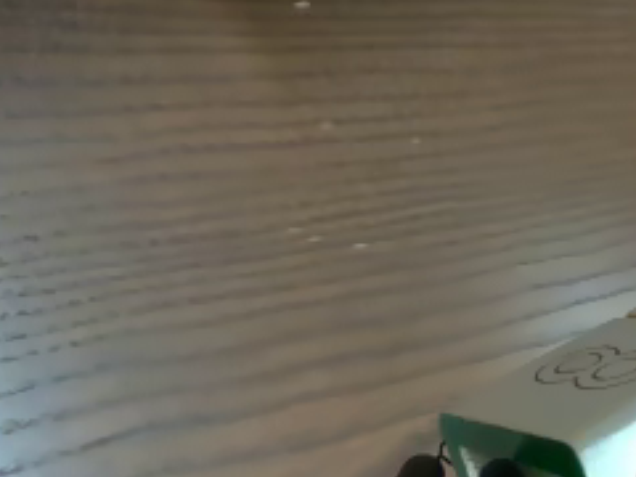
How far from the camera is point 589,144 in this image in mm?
237

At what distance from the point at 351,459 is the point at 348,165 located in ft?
0.256

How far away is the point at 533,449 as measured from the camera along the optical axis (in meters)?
0.082

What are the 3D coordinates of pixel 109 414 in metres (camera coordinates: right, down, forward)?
(-0.040, 0.034, 0.180)

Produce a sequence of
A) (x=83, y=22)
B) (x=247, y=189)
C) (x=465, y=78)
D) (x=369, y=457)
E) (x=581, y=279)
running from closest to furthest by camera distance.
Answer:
(x=83, y=22) → (x=247, y=189) → (x=465, y=78) → (x=369, y=457) → (x=581, y=279)

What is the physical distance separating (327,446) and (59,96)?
108mm

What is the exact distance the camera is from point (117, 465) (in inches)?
7.26

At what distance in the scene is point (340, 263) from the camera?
0.656 feet

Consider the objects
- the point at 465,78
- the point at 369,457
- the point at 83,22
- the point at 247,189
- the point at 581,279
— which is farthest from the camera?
the point at 581,279

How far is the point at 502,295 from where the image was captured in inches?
9.29

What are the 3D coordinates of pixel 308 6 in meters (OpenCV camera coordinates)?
(-0.001, -0.047, 0.175)

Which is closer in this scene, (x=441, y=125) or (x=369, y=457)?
(x=441, y=125)

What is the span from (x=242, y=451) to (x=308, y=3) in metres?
0.100

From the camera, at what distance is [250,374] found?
0.196 m

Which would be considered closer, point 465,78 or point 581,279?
point 465,78

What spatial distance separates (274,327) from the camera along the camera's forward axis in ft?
0.642

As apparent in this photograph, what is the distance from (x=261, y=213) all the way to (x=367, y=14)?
0.048m

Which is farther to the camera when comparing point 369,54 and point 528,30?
point 528,30

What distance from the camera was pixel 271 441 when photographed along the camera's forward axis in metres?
0.206

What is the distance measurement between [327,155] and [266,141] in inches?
0.62

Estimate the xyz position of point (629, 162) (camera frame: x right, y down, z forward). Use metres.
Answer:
(0.095, -0.023, 0.250)

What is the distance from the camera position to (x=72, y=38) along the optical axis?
15.2 centimetres

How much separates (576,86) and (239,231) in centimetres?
10.4
